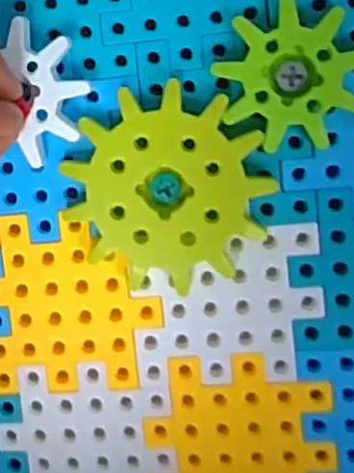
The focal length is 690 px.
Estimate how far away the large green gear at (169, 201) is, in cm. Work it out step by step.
Endpoints: (70, 179), (274, 179)
True size ≈ 7.5 cm
Apparent size = 274 - 70 = 204 px
Depth = focal length × true size / apparent size = 690 × 7.5 / 204 = 25.4 cm
